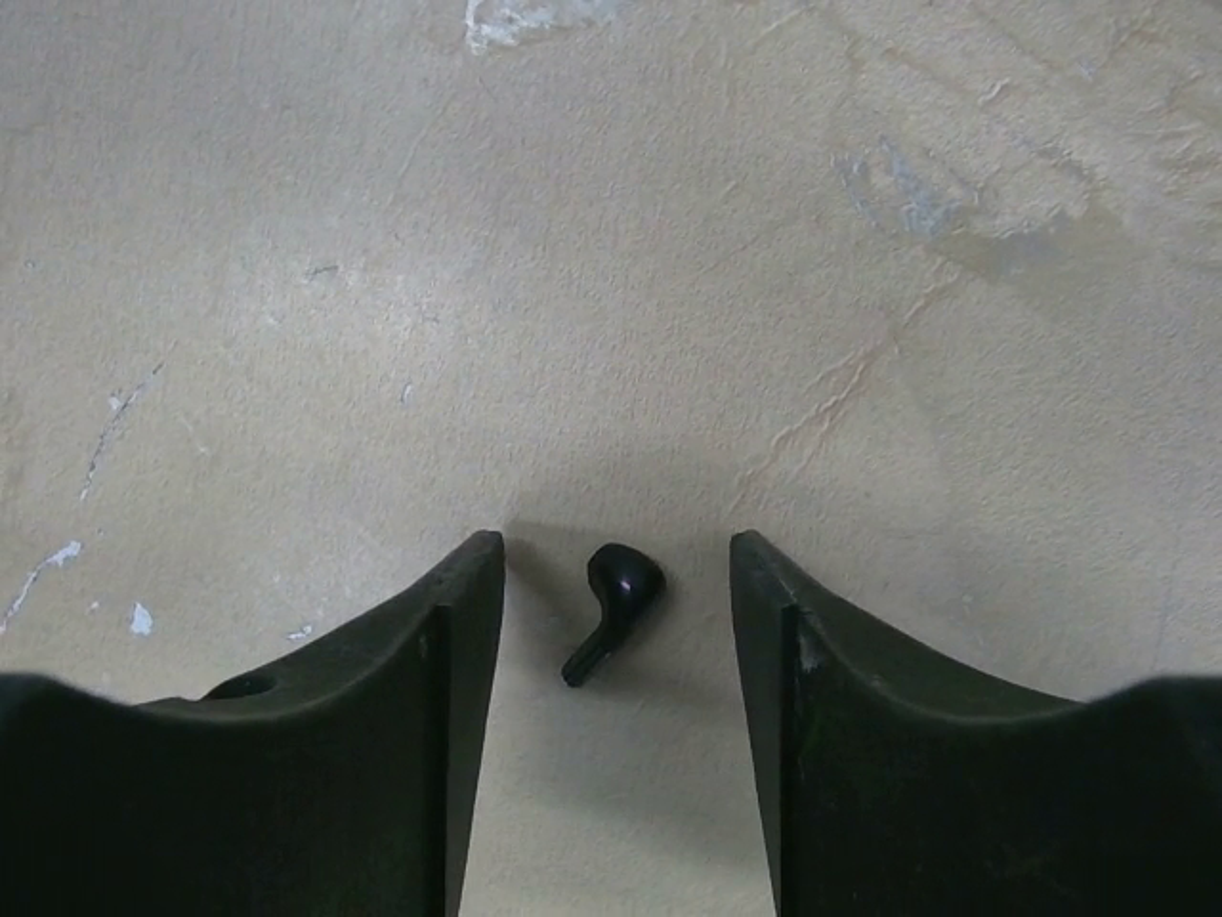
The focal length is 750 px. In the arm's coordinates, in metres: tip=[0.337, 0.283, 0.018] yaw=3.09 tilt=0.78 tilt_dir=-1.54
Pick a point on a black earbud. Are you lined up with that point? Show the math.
Black earbud: at (625, 577)
Spot straight below the gripper: (619, 543)
Offset right in the picture ≈ 0.001 m
Offset up in the picture ≈ -0.007 m
Picture right, in the arm's axes = (cos(yaw), sin(yaw)) = (cos(3.09), sin(3.09)) = (-0.999, 0.052)
Picture up, in the arm's axes = (-sin(yaw), cos(yaw)) = (-0.052, -0.999)
Move = offset right × picture right + offset up × picture up = 0.001 × (-0.999, 0.052) + (-0.007) × (-0.052, -0.999) = (-0.001, 0.007) m
Target = tip + move = (0.337, 0.283) + (-0.001, 0.007) = (0.336, 0.290) m
Length of the move = √((-0.001)² + 0.007²) = 0.007 m
Lined up (within 0.02 m)? 0.007 < 0.02, so yes
